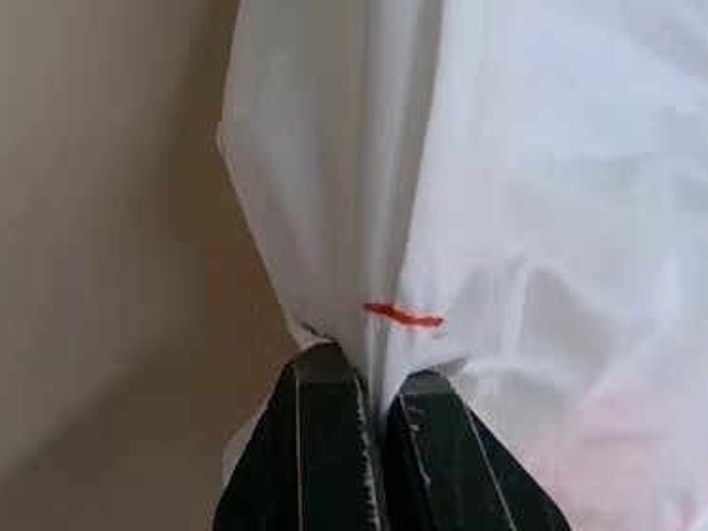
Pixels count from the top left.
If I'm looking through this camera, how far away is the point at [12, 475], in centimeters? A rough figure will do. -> 12 centimeters
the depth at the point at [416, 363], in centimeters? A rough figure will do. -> 8 centimeters
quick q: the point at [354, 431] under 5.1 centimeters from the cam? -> No
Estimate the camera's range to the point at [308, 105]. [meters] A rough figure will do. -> 0.09 meters
